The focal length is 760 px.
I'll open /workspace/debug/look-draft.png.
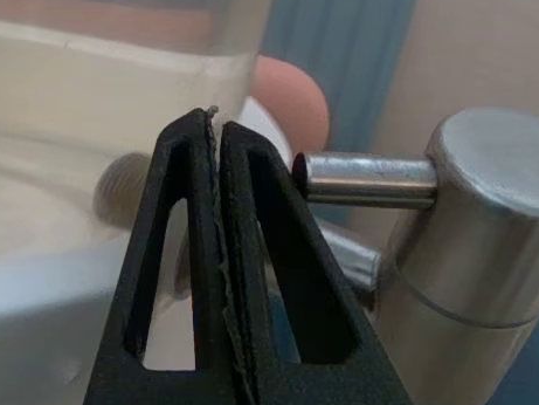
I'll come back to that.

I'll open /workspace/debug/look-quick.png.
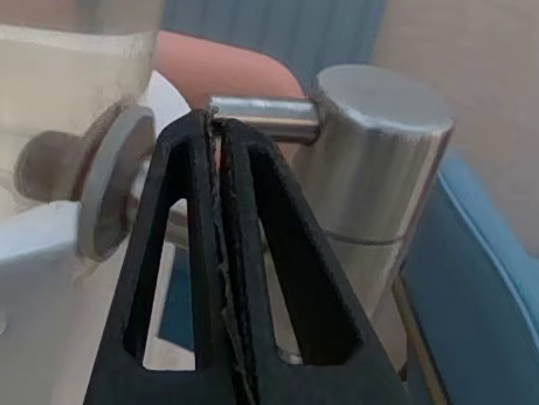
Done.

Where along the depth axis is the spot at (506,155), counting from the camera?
I'd estimate 111 cm.
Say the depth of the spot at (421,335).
89 cm, roughly.
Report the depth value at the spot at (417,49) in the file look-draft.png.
I'd estimate 104 cm.
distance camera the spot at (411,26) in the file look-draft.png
It's about 103 cm away.
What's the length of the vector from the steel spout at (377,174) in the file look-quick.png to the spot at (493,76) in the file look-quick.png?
Approximately 98 cm.
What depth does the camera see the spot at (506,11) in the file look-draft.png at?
Somewhere near 102 cm.
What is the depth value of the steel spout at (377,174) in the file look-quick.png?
It's roughly 14 cm from the lens.
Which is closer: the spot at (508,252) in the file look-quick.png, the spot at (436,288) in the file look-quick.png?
Looks like the spot at (508,252) in the file look-quick.png.
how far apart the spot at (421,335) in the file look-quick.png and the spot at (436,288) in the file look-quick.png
Roughly 7 cm in a straight line.
